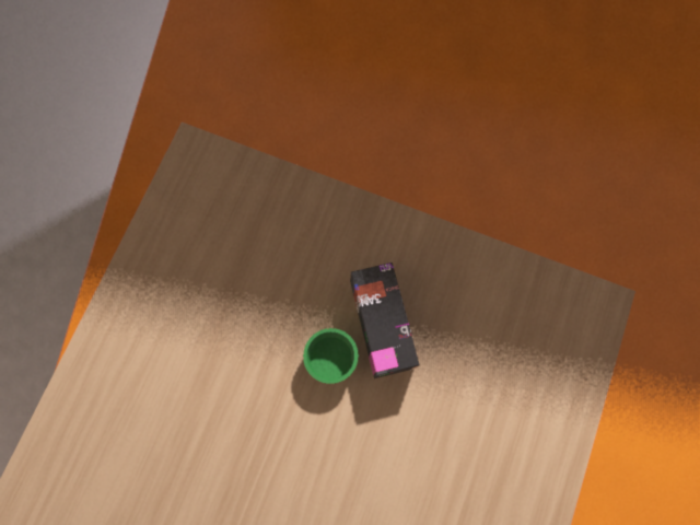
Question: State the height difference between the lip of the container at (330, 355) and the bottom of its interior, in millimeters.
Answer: 20 millimetres

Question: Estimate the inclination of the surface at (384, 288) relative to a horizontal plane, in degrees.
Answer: 0 deg

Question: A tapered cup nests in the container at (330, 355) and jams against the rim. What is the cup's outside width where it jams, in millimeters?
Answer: 38 millimetres

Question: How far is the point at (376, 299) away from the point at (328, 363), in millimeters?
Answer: 69 millimetres

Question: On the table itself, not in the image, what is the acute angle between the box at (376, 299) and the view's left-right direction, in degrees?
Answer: 76 deg

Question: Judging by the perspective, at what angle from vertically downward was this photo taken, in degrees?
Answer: 14 deg

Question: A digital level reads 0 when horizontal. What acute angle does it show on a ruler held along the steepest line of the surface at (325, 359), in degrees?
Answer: 0 deg

